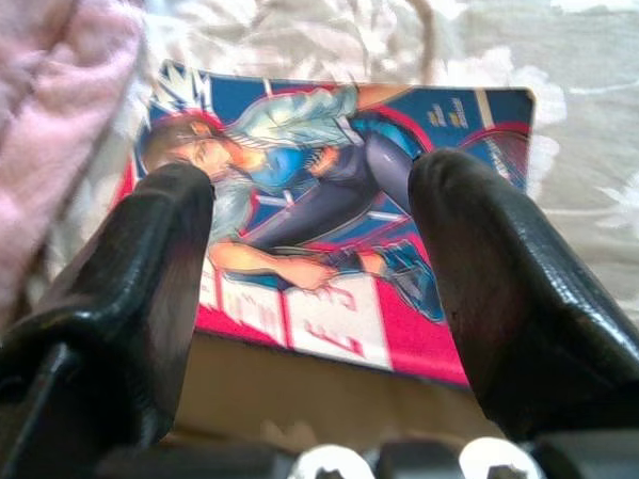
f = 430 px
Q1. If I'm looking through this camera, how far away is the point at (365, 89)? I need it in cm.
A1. 23.6 centimetres

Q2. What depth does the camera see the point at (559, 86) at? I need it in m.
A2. 0.247 metres

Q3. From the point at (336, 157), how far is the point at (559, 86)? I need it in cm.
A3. 13.9 centimetres

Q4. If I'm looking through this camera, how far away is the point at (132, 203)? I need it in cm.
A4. 6.7 centimetres

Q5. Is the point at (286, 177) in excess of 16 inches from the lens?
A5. no

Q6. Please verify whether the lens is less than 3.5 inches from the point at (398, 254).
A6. no

